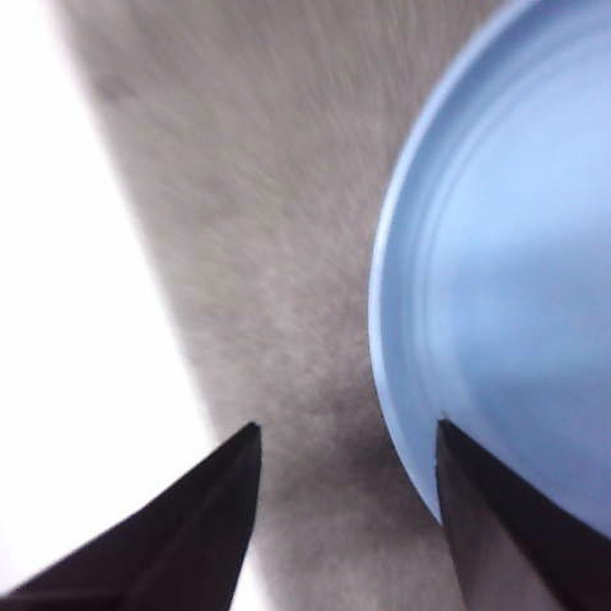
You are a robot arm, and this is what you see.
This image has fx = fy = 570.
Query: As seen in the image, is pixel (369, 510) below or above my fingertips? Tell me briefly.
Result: In the image, pixel (369, 510) is below the fingertips.
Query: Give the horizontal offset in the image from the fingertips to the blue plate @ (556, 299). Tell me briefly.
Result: It comes to 6.3 cm right.
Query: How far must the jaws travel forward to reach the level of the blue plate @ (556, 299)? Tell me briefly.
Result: Around 5.9 cm forward.
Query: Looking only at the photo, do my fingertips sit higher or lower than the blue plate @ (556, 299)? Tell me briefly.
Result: In the photo, the fingertips appear lower than the blue plate @ (556, 299).
